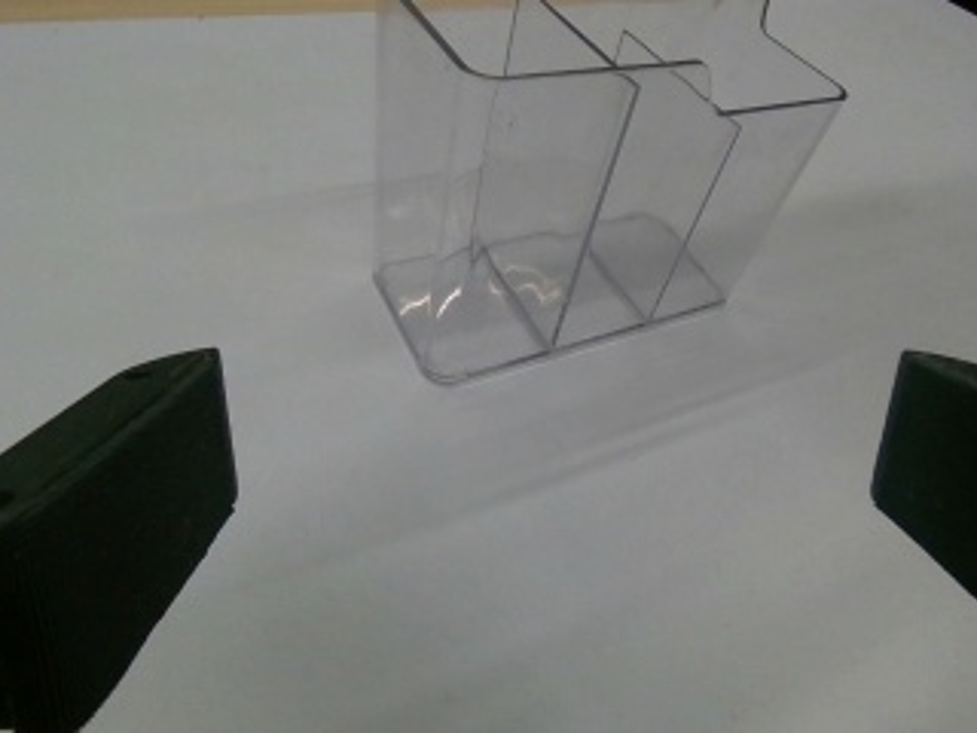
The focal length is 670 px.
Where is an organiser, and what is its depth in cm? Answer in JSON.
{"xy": [602, 129], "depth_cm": 15.5}
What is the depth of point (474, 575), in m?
0.170
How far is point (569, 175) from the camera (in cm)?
16.2
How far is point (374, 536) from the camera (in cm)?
17.2
